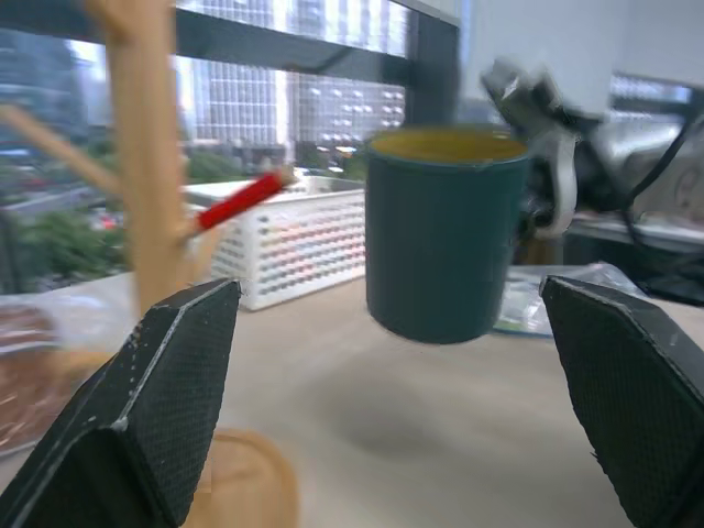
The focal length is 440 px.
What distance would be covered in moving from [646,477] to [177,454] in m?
0.072

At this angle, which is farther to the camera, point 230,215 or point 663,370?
point 230,215

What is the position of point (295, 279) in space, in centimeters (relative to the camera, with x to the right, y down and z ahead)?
(-7.1, 1.8, 54.6)

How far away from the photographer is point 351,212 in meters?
0.592

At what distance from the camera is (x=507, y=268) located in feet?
0.816

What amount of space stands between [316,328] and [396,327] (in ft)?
0.801

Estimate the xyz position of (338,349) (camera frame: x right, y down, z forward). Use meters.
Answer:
(-0.014, 0.086, 0.443)

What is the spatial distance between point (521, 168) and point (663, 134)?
153mm

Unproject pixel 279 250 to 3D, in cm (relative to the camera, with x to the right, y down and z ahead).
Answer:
(-8.6, -1.8, 52.0)

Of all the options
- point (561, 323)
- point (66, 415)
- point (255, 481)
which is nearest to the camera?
point (66, 415)

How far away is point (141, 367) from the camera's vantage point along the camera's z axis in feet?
0.199

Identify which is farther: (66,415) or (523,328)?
(523,328)

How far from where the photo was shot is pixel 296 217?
0.526 m

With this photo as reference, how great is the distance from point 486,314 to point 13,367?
0.972 ft

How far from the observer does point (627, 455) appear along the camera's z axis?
0.227 feet

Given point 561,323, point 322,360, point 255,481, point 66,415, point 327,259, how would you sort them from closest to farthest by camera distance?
1. point 66,415
2. point 561,323
3. point 255,481
4. point 322,360
5. point 327,259

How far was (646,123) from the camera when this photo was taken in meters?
0.295

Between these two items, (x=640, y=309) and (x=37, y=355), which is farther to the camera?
(x=37, y=355)

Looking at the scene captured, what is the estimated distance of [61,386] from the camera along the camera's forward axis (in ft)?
0.942

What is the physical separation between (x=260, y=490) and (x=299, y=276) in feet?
1.042

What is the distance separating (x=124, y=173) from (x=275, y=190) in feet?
0.207

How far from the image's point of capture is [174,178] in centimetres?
19.1

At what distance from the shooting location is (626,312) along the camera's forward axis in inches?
2.84
